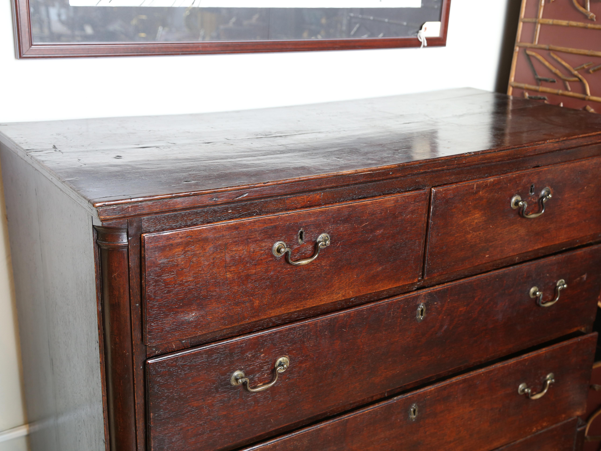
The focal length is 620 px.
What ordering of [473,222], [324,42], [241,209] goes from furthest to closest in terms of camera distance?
[324,42] → [473,222] → [241,209]

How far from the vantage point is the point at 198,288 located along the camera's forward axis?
1001 millimetres

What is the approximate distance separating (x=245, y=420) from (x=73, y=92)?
83cm

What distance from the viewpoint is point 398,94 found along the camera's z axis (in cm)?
191

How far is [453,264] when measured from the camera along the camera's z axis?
1.31 meters

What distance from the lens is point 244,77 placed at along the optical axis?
163 cm

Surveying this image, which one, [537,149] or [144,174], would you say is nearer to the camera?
[144,174]

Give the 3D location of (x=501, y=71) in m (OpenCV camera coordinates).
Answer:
(0.69, -0.53, 2.13)

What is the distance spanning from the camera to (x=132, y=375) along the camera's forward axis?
1004 millimetres

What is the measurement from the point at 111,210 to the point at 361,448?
748 millimetres

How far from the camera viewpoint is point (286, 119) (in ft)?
4.95

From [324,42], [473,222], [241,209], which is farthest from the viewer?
[324,42]

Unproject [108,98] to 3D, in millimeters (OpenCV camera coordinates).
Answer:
(-451, -298, 1462)

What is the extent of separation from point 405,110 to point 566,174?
0.44 meters

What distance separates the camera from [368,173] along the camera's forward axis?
3.61 ft

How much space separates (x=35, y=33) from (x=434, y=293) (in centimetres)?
101

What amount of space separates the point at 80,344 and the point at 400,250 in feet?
2.02

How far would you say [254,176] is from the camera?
1.03m

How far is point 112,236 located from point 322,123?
2.27 feet

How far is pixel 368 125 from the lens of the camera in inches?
57.6

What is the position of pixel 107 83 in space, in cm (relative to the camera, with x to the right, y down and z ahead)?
(-45, -33, 145)

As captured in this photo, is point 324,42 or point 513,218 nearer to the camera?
point 513,218

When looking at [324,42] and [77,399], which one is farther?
[324,42]
